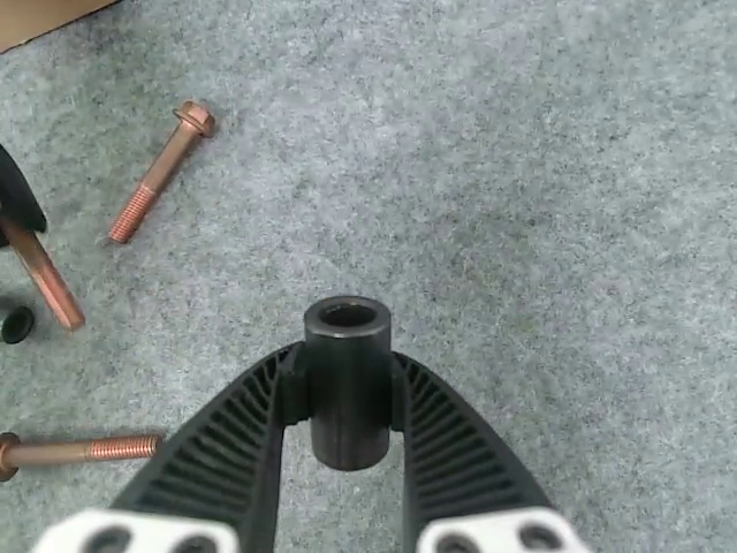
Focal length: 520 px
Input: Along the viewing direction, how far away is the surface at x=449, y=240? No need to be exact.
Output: About 24 centimeters.
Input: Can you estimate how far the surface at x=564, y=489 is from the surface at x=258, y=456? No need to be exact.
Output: Approximately 16 centimeters.
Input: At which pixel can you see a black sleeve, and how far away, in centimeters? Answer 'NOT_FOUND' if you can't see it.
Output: x=348, y=328, 12 centimeters
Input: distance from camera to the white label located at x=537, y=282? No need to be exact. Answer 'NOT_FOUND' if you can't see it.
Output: NOT_FOUND
